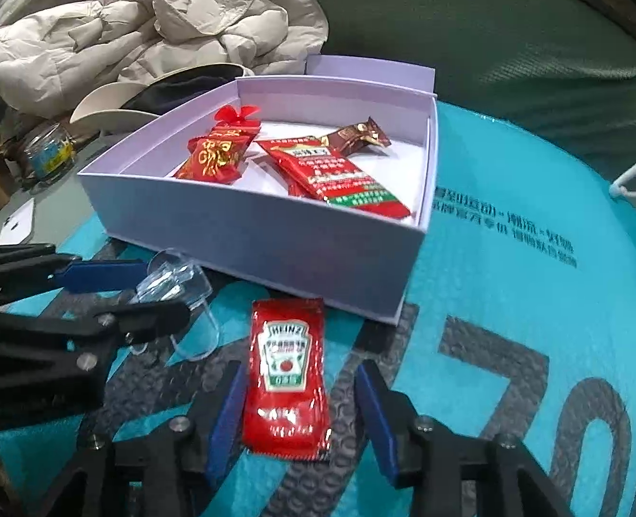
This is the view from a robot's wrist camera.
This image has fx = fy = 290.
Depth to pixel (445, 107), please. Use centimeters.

39.4cm

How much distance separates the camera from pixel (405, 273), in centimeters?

11.3cm

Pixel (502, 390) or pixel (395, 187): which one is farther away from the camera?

pixel (395, 187)

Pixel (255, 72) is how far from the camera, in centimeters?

43.3cm

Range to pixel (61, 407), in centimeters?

5.3cm

